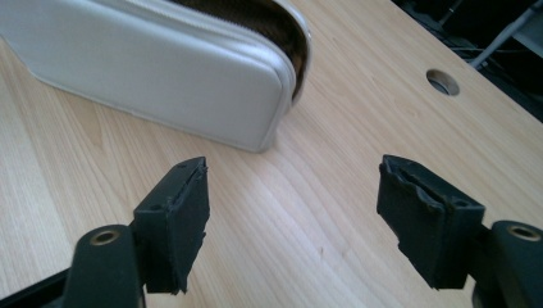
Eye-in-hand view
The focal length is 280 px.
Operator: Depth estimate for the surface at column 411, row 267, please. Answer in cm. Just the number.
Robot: 21.8
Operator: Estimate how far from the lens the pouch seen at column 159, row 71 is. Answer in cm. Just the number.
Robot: 17.5
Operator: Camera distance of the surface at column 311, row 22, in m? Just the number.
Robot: 0.369
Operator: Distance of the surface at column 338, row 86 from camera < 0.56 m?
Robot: Yes.
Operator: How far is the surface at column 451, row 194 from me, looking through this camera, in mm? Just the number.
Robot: 71
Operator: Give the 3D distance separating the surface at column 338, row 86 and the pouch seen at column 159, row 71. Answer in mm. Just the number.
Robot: 202
